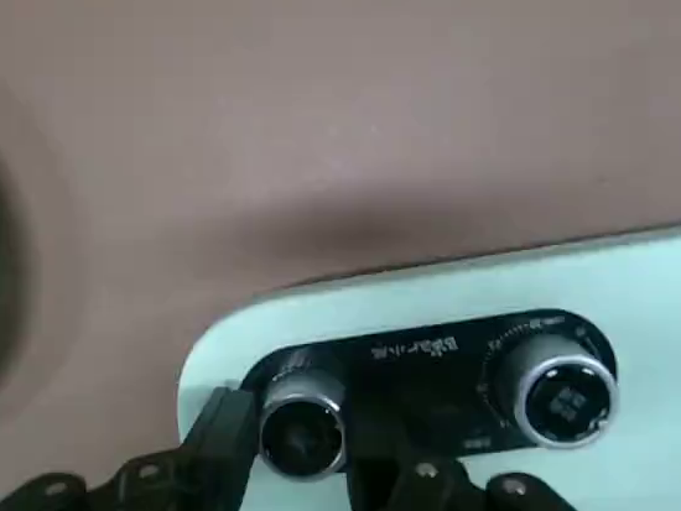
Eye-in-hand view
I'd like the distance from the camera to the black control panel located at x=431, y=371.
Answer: 17.0 cm
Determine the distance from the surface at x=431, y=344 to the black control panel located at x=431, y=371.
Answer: 1.0 cm
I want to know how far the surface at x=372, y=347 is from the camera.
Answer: 17.0 cm
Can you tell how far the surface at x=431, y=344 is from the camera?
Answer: 16.9 cm
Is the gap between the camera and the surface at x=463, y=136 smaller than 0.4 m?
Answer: yes
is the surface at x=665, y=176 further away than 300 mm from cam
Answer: no
